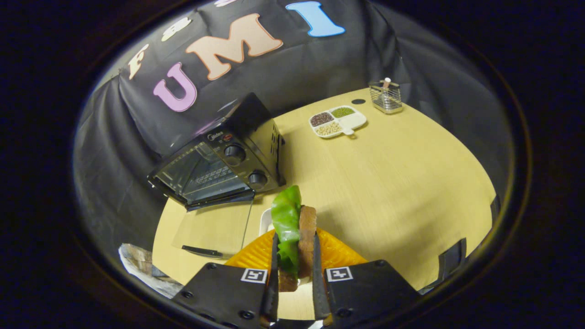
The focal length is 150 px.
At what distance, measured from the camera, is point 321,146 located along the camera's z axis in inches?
14.50

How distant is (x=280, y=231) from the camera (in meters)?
0.119

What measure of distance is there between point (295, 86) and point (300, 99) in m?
0.080

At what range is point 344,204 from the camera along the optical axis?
0.248 m

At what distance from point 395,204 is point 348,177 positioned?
110 millimetres

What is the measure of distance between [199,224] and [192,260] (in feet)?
0.456

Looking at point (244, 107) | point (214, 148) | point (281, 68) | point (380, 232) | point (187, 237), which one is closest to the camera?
point (380, 232)

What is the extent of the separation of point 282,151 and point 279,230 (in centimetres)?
31.7

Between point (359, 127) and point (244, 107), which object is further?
point (359, 127)

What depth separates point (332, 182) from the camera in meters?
0.287

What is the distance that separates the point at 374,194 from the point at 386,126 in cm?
22.4

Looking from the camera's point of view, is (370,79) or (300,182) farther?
(370,79)

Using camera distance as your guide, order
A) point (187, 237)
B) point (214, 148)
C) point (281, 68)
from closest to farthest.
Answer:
point (214, 148), point (187, 237), point (281, 68)

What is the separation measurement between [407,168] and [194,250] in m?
0.485

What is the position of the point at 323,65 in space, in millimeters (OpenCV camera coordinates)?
(114, -504, 469)

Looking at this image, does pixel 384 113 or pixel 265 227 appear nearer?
pixel 265 227

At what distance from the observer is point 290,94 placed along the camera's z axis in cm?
58.7

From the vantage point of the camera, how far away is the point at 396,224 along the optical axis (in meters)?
0.186

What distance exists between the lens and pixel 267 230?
0.229m

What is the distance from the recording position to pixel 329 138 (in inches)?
14.81

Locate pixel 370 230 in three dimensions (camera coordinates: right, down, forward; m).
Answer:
(0.119, 0.110, 0.201)

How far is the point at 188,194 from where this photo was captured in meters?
0.372

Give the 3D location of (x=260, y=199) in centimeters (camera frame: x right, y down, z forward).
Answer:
(-8.2, 7.6, 32.8)
